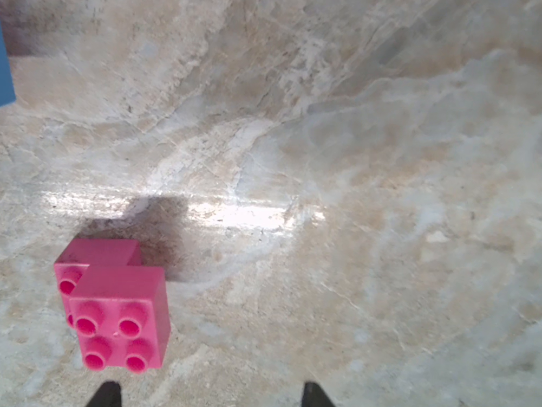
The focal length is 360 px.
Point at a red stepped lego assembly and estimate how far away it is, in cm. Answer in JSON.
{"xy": [115, 291], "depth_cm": 13.3}
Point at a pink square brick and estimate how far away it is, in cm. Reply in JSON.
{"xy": [85, 253], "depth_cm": 15.6}
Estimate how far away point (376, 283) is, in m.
0.161
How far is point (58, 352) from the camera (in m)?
0.199
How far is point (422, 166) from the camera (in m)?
0.139
